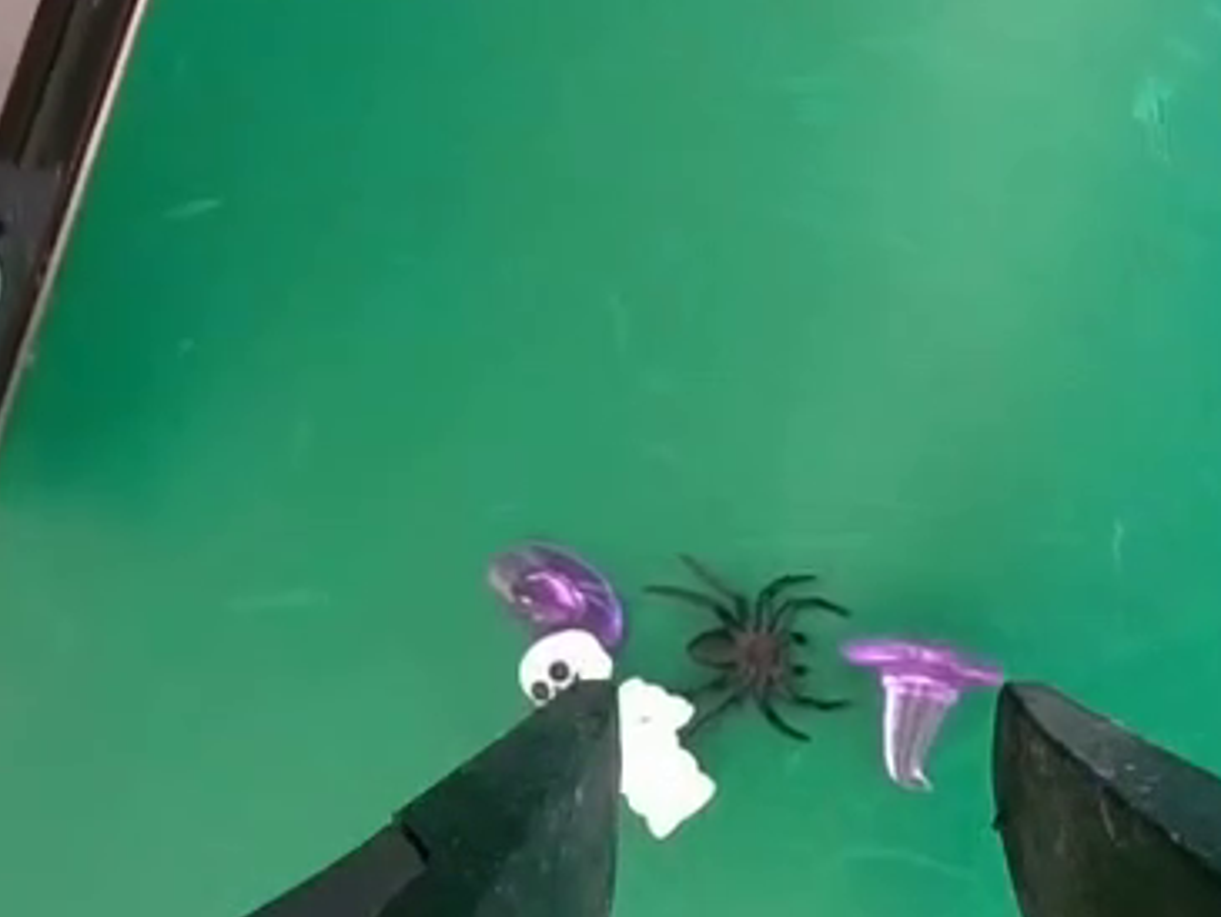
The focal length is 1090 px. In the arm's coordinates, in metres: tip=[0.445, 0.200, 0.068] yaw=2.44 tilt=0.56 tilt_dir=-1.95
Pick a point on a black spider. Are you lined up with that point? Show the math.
Black spider: at (747, 647)
Going straight down, the gripper lands at: (874, 745)
Error right in the image ≈ -0.019 m
Error up in the image ≈ 0.015 m
Image right, in the arm's axes = (cos(yaw), sin(yaw)) = (cos(2.44), sin(2.44)) = (-0.764, 0.645)
Image up, in the arm's axes = (-sin(yaw), cos(yaw)) = (-0.645, -0.764)
Move = error right * image right + error up * image up = -0.019 * (-0.764, 0.645) + 0.015 * (-0.645, -0.764) = (0.005, -0.024) m
Goal = tip + move = (0.445, 0.200) + (0.005, -0.024) = (0.450, 0.176) m
Distance to move = sqrt(0.005^2 + (-0.024)^2) = 0.025 m
Lined up (within 0.02 m)? 0.025 >= 0.02, so no
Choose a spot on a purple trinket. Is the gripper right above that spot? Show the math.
Purple trinket: at (553, 587)
Going straight down, the gripper lands at: (874, 745)
Error right in the image ≈ -0.051 m
Error up in the image ≈ 0.025 m
Image right, in the arm's axes = (cos(yaw), sin(yaw)) = (cos(2.44), sin(2.44)) = (-0.764, 0.645)
Image up, in the arm's axes = (-sin(yaw), cos(yaw)) = (-0.645, -0.764)
Move = error right * image right + error up * image up = -0.051 * (-0.764, 0.645) + 0.025 * (-0.645, -0.764) = (0.023, -0.052) m
Goal = tip + move = (0.445, 0.200) + (0.023, -0.052) = (0.468, 0.148) m
Distance to move = sqrt(0.023^2 + (-0.052)^2) = 0.057 m
Lined up (within 0.02 m)? 0.057 >= 0.02, so no
